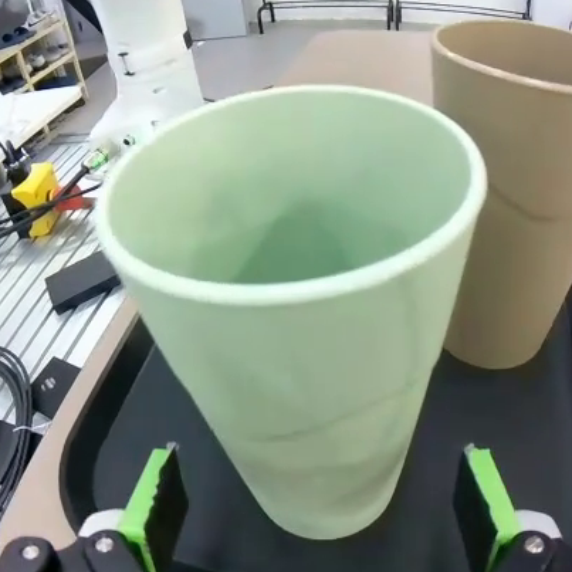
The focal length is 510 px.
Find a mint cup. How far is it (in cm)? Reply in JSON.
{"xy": [286, 233], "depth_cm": 16.3}
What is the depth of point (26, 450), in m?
0.397
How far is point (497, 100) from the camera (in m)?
0.145
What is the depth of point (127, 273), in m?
0.092
